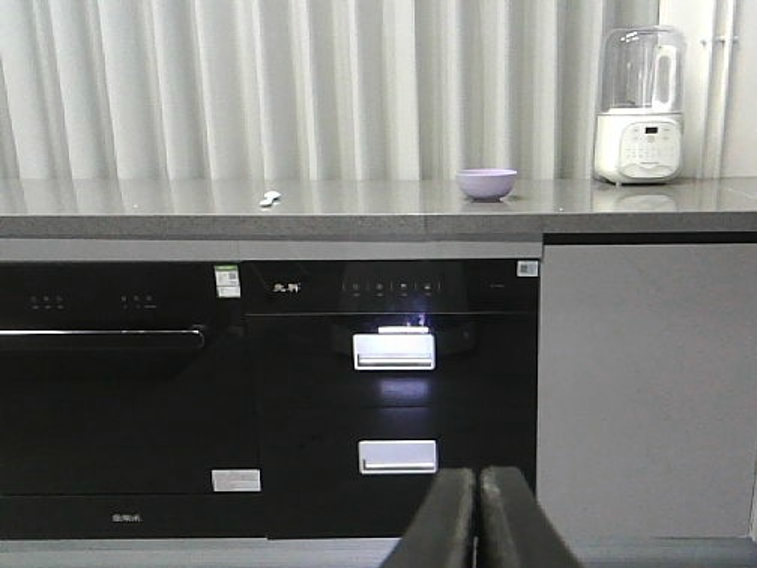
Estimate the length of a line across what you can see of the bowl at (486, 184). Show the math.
Real span ~ 11.1 cm
Edges: (458, 184), (512, 184)
Span in the image = 512 - 458 = 54 px
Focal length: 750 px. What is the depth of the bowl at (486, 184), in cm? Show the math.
Distance = focal length * real span / span in the image = 750 * 11.1 / 54 = 154.2 cm
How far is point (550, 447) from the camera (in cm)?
156.3
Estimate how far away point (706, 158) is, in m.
1.97
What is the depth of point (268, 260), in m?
1.43
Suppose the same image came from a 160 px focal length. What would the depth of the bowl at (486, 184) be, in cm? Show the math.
Distance = focal length * real span / span in the image = 160 * 11.1 / 54 = 32.9 cm
